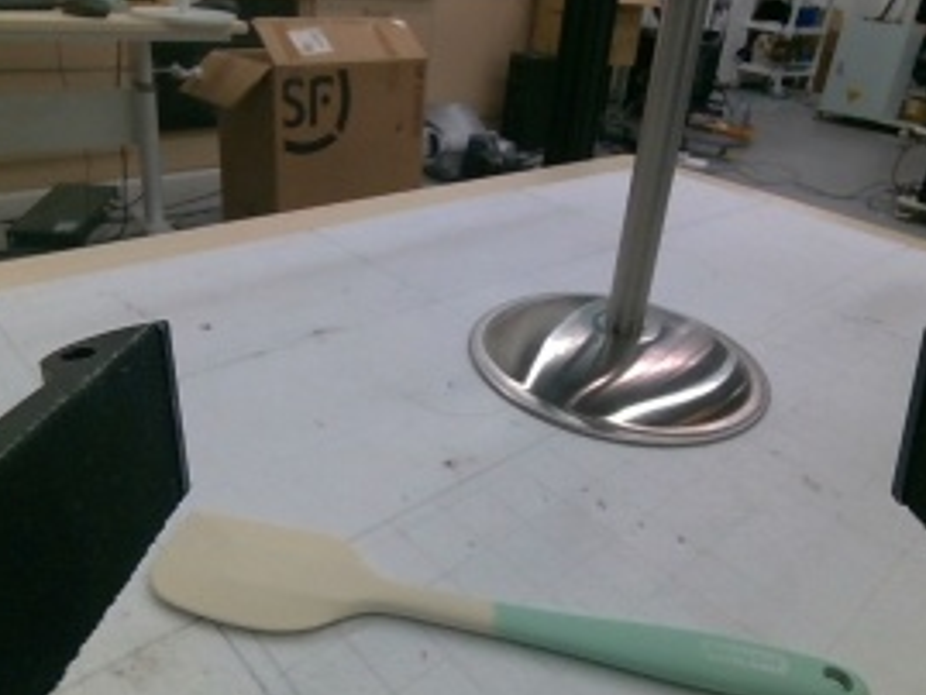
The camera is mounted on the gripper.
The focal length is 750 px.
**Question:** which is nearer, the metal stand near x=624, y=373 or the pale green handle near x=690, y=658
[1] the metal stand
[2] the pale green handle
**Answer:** 2

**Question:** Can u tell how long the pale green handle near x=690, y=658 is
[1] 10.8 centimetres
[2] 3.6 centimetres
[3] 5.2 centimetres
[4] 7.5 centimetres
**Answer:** 1

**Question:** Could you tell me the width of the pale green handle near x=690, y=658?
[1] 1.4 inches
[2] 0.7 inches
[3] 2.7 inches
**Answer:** 2

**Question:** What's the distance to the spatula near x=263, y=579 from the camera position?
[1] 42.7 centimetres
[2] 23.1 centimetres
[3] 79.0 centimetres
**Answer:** 2

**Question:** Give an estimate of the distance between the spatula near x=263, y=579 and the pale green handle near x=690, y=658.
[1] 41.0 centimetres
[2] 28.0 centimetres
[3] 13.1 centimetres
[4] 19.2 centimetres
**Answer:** 3

